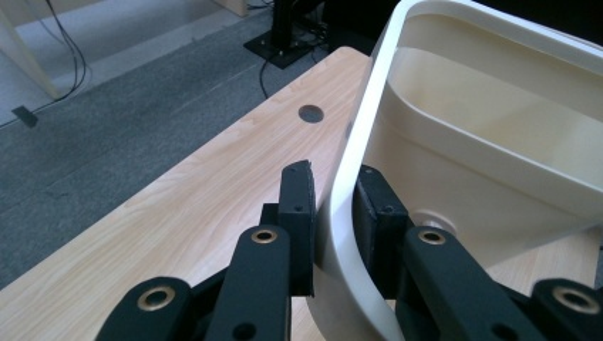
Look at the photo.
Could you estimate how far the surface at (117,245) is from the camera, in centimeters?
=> 40.5cm
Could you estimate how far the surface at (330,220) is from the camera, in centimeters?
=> 8.1cm
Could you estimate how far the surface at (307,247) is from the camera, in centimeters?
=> 7.8cm
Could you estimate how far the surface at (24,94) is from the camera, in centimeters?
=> 140.0cm
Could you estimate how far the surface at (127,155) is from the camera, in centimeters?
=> 127.1cm
